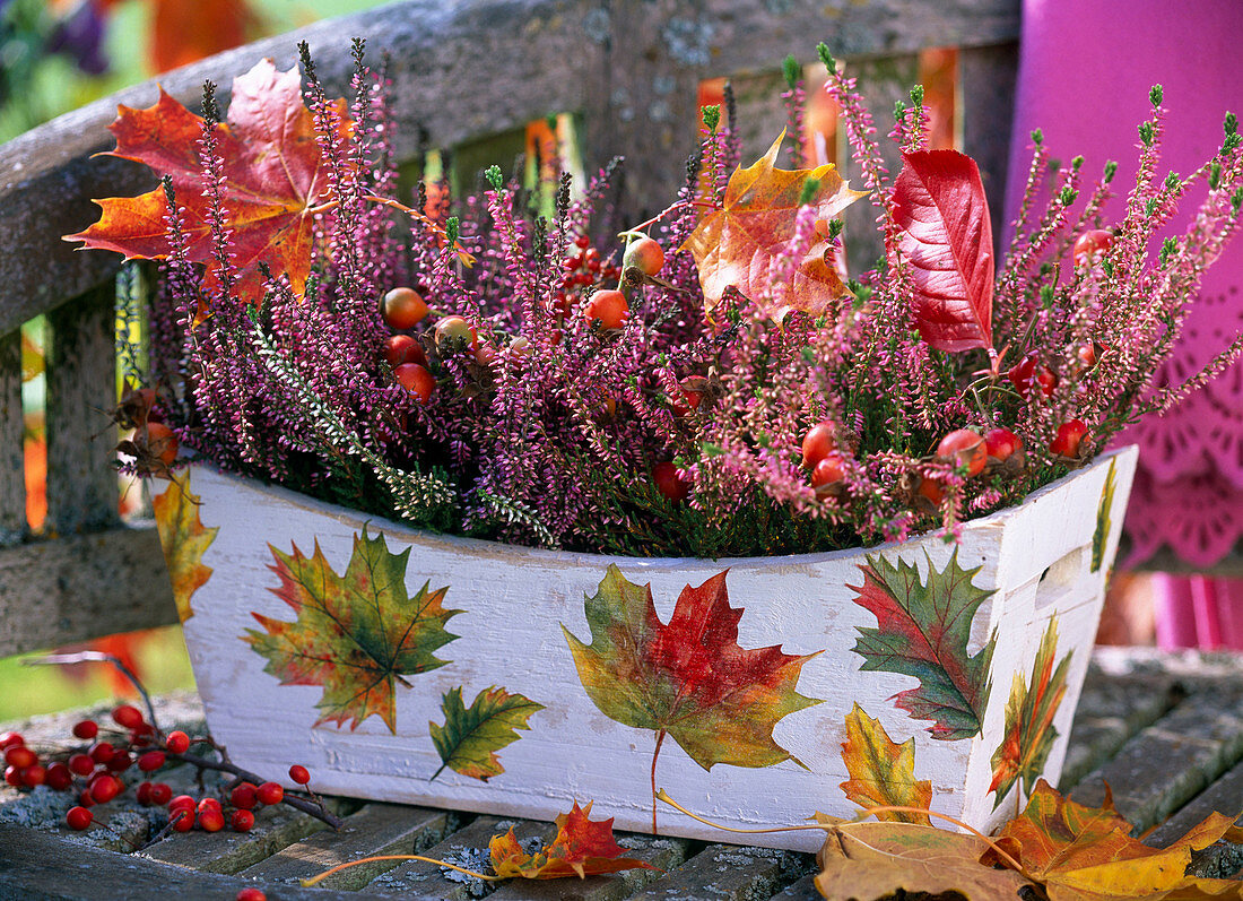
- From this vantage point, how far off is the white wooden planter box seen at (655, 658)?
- ~0.731m
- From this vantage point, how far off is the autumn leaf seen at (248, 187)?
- ~0.758m
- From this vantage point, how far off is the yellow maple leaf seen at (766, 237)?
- ~0.701m
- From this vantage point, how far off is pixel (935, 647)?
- ~0.691m
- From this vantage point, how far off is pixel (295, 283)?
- ~0.744m
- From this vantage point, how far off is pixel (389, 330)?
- ~0.772m
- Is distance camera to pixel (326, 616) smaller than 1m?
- Yes
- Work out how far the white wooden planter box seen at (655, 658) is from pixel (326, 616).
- ~0.163m
